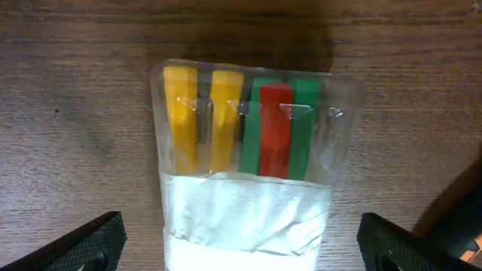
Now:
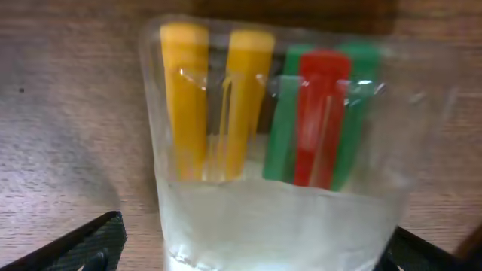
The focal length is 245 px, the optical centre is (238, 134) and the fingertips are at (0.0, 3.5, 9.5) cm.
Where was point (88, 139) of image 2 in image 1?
[104, 147]
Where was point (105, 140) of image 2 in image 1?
[118, 148]
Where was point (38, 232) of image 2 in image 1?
[57, 227]
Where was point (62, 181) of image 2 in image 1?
[82, 183]
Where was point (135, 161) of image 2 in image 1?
[141, 165]
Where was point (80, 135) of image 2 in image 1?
[99, 144]
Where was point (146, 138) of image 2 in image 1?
[151, 145]
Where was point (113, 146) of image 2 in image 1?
[124, 152]
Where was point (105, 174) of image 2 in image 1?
[117, 176]
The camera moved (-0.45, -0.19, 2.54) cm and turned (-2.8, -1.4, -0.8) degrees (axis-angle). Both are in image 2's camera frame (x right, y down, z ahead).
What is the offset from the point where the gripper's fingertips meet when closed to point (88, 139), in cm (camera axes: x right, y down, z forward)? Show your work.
Match in image 1: (104, 147)
Lens distortion: small
With the camera's turn undone = (104, 147) rotated by (2.8, 1.4, 0.8) degrees = (112, 133)
Shift in x = 112 - 88 = 24 px
Pixels from centre = 112 - 238 = -126 px
Depth = (focal length × move right - pixels from centre × move ahead) / shift = (245 × (-0.45) - (-126) × 2.54) / 24 = (-110.25 - (-320.04)) / 24 = 209.79 / 24 = 8.7 cm
Right of the camera = (x - centre x) × depth / focal length = (88 - 238) × 8.7 / 245 = -5.3 cm
Down from the camera = (y - centre y) × depth / focal length = (139 - 134) × 8.7 / 245 = 0.2 cm
From the fingertips = (right, down, depth) - fingertips = (-5.3, 0.2, 8.7) - (0.0, 3.5, 9.5) = (-5.3, -3.3, -0.8) cm
Between the fingers? no
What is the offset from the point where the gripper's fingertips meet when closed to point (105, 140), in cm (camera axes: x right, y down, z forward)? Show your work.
Match in image 1: (118, 148)
Lens distortion: small
With the camera's turn undone = (118, 148) rotated by (2.8, 1.4, 0.8) degrees = (125, 134)
Shift in x = 125 - 105 = 20 px
Pixels from centre = 125 - 238 = -113 px
Depth = (focal length × move right - pixels from centre × move ahead) / shift = (245 × (-0.45) - (-113) × 2.54) / 20 = (-110.25 - (-287.02)) / 20 = 176.77 / 20 = 8.8 cm
Right of the camera = (x - centre x) × depth / focal length = (105 - 238) × 8.8 / 245 = -4.8 cm
Down from the camera = (y - centre y) × depth / focal length = (140 - 134) × 8.8 / 245 = 0.2 cm
From the fingertips = (right, down, depth) - fingertips = (-4.8, 0.2, 8.8) - (0.0, 3.5, 9.5) = (-4.8, -3.3, -0.7) cm
Between the fingers? no
